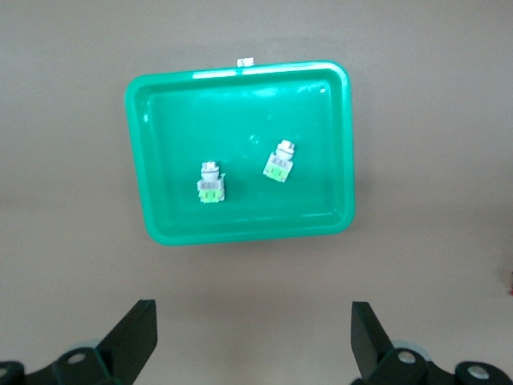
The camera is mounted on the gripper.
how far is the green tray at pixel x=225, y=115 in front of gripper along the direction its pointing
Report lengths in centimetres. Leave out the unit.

36.6

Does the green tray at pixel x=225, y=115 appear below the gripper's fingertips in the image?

no

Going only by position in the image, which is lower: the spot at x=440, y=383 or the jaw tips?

the spot at x=440, y=383

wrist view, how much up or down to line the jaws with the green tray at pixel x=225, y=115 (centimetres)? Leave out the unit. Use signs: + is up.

13.6

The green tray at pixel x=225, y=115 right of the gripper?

no

